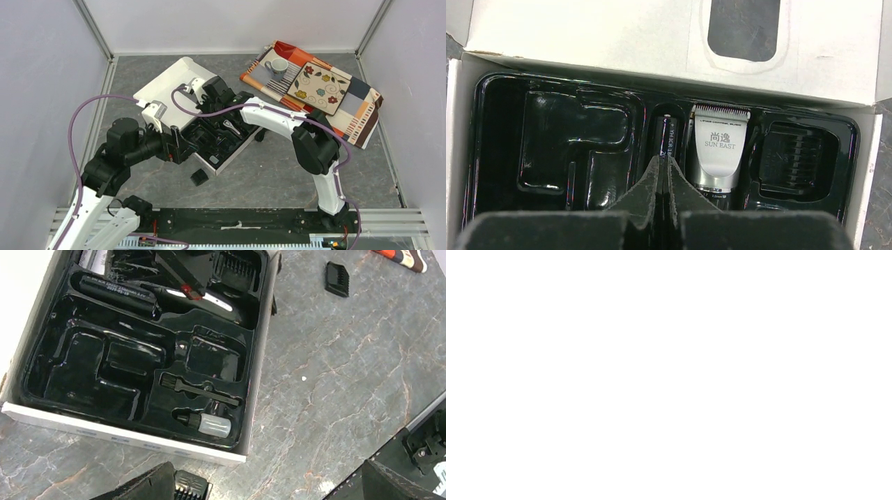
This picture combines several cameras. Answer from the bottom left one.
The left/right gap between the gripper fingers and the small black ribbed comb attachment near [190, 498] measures 3.3 in to the left.
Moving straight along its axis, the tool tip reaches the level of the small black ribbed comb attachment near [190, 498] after 3.2 in.
